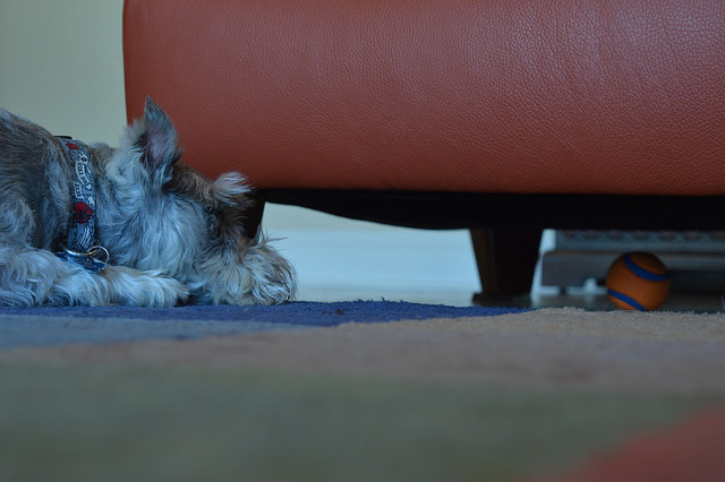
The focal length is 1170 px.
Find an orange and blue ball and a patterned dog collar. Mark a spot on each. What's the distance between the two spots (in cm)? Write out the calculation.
Orange and blue ball: pixel (638, 282), depth ≈ 112.3 cm
Patterned dog collar: pixel (82, 211), depth ≈ 102.7 cm
Offset in the image plane ≈ 51.5 cm
Depth offset = 112.3 - 102.7 = 9.6 cm
Straight-line distance = √(offset in the image plane² + depth offset²) = √(51.5² + 9.6²) = 52.4 cm
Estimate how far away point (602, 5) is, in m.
1.01
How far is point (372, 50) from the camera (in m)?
1.07
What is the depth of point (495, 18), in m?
1.04
